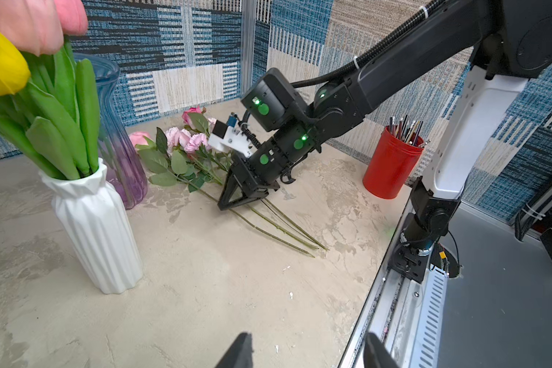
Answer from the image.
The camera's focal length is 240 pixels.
> Moving the white vase the greatest distance sideways to touch a side border, which border, left or right, would it touch?
right
> Splitting the image down the middle, would the right piece hold more or less of the white vase than the left piece?
less
